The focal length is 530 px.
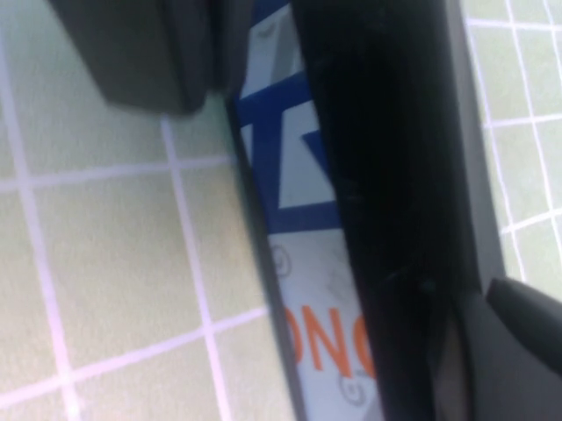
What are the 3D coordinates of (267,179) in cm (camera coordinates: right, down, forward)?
(-0.4, -1.3, 15.6)

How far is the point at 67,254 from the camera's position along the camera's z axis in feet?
0.441

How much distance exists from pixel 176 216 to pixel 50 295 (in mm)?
40

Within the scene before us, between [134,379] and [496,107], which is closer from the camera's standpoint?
[134,379]

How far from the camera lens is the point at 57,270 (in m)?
0.133

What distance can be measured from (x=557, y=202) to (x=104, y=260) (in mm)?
221

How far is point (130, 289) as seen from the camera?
0.143 metres

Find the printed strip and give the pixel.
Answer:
(303,264)

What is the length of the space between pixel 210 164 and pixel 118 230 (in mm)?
35

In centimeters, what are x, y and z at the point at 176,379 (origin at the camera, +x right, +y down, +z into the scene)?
(-2.8, 4.3, 14.7)

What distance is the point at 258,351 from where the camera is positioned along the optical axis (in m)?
0.163

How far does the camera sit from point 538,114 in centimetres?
27.4

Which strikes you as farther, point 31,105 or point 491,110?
point 491,110

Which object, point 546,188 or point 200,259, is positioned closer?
point 200,259

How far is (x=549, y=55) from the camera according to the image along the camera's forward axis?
0.297m

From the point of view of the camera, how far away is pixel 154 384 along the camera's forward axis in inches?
5.63

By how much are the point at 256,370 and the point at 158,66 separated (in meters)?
0.111

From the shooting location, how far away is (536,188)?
256mm
